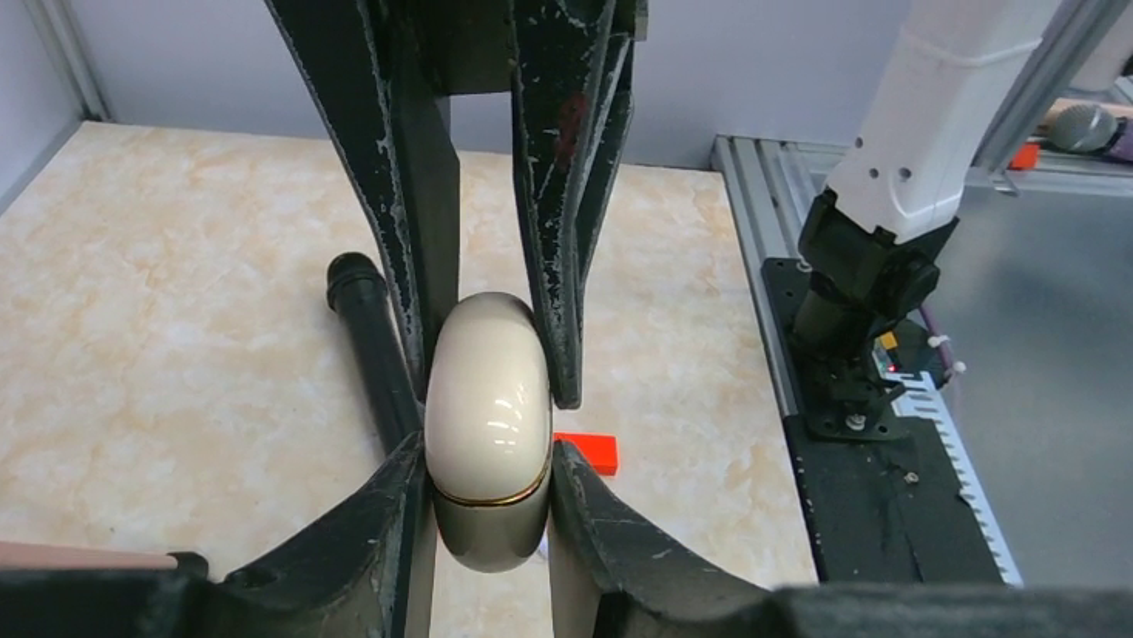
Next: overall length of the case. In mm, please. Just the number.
55
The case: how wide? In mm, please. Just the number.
23
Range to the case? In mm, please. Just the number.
116
